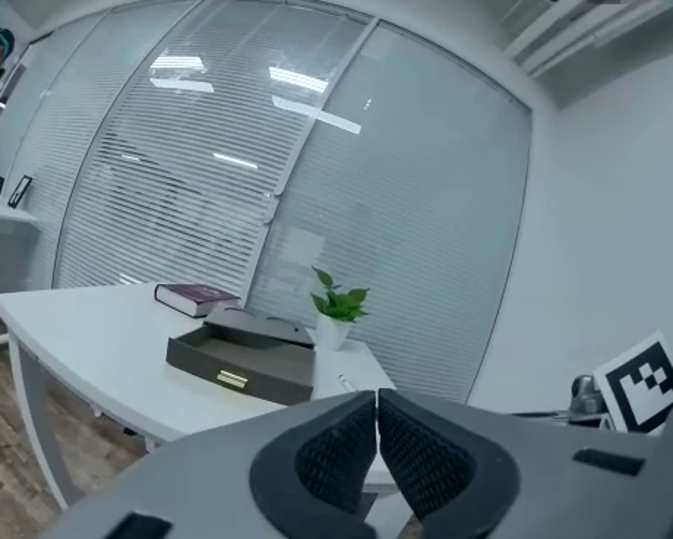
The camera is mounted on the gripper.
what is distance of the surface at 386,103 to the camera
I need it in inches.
The depth is 32.8 inches.
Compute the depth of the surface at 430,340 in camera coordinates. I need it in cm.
82.8 centimetres from the camera.
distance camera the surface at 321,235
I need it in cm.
Depth: 80.8 centimetres.
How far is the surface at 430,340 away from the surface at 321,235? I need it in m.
Somewhere around 0.612 metres.
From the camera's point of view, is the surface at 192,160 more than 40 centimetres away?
Yes.
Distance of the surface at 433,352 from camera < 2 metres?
Yes.
